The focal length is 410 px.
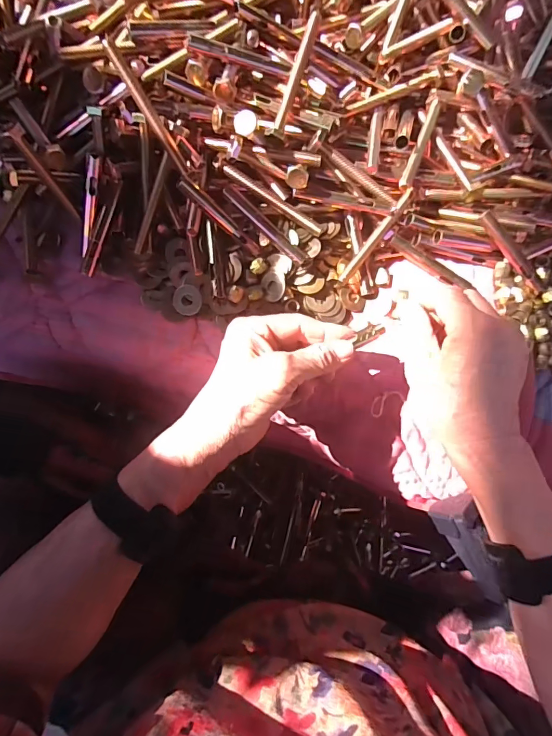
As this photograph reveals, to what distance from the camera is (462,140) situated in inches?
14.97

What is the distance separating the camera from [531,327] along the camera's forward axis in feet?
1.141

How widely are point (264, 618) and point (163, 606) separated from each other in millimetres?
84

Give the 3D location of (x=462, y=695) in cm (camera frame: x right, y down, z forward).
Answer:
(15.0, 26.2, 32.9)

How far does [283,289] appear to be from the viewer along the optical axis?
0.340 meters

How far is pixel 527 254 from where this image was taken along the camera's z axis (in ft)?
1.165

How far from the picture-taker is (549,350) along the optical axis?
348 mm

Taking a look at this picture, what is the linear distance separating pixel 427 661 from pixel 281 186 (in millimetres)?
411

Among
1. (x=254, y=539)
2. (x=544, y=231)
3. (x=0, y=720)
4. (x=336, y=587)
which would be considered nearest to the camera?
(x=0, y=720)

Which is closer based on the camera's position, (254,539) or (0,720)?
(0,720)

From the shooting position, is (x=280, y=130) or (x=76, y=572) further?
(x=280, y=130)

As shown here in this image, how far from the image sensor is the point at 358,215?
36.5 cm

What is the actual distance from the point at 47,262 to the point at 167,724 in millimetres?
347

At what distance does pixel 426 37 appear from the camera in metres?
0.350

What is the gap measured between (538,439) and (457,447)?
0.127 m

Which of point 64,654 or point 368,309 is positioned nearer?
point 64,654

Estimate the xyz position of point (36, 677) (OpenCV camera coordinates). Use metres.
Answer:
(-0.138, 0.179, 0.237)

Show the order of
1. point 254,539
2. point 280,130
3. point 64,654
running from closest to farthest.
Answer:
point 64,654 < point 280,130 < point 254,539

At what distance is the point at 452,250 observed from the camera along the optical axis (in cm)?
37.1

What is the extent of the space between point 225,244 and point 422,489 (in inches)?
11.13

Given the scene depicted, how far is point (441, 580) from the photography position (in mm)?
401

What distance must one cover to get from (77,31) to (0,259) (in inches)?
7.52

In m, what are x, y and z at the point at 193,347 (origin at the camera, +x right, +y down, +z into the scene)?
(-0.068, -0.017, 0.338)
